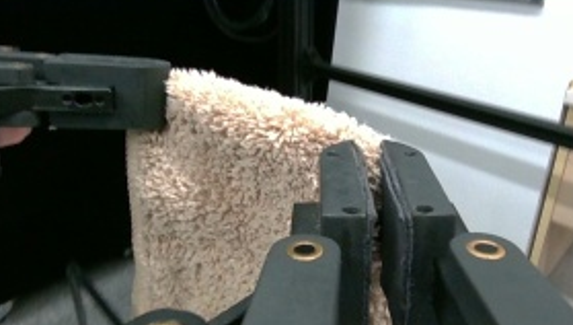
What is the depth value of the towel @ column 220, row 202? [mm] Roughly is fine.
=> Approx. 167 millimeters.
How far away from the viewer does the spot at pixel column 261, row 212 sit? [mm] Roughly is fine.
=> Approx. 157 millimeters.
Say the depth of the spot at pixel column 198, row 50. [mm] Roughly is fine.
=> Approx. 1346 millimeters.
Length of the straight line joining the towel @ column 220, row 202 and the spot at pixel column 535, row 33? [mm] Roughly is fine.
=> Approx. 1167 millimeters.
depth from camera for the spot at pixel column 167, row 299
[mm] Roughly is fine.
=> Approx. 188 millimeters.
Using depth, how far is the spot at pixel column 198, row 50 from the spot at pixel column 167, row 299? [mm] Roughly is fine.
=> Approx. 1239 millimeters.
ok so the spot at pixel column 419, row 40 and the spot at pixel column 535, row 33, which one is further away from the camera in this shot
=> The spot at pixel column 419, row 40.
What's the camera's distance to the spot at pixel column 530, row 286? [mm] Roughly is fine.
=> Approx. 59 millimeters.
